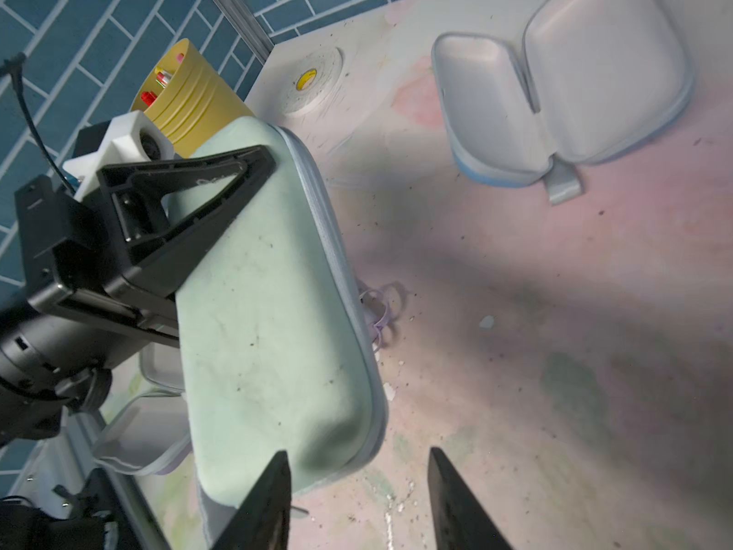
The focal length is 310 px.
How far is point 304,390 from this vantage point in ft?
0.35

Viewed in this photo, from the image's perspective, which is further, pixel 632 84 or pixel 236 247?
pixel 632 84

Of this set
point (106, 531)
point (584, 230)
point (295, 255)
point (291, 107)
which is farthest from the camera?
point (291, 107)

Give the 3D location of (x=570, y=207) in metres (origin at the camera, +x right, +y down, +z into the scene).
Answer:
(0.156, -0.048, 0.249)

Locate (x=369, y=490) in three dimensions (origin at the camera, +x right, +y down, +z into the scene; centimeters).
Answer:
(0.1, 15.3, 23.1)

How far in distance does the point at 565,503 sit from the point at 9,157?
2.402 feet

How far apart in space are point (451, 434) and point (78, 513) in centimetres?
46.7

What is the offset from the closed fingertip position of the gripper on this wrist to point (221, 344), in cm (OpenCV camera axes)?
(-5.4, -2.7, 2.7)

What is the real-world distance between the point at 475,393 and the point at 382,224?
17.6cm

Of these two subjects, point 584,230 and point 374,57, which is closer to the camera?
point 584,230

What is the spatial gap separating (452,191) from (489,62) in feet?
0.49

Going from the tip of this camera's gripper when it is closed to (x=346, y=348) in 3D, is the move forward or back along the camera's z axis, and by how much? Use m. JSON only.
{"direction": "forward", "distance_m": 0.018}

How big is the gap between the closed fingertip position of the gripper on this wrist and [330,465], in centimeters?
1.2

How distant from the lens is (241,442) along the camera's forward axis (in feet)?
0.35

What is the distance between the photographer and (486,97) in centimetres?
31.9

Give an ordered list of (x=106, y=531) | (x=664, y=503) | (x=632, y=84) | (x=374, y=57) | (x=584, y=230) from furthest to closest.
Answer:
(x=374, y=57) > (x=106, y=531) > (x=632, y=84) > (x=584, y=230) > (x=664, y=503)

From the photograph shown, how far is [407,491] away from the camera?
220mm

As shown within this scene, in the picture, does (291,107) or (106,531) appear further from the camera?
(291,107)

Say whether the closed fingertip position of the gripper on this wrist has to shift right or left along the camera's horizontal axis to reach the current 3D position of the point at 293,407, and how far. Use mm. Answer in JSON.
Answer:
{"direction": "left", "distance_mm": 21}

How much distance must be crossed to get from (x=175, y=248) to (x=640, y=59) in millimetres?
369

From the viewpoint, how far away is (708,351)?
18.2 centimetres

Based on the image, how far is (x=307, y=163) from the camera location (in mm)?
148

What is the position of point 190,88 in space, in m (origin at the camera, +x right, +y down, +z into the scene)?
(-0.217, -0.212, 0.374)

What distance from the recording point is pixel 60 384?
0.14 metres

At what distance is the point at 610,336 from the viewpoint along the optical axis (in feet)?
0.67

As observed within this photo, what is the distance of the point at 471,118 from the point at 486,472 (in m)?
0.27

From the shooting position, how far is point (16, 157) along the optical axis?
430mm
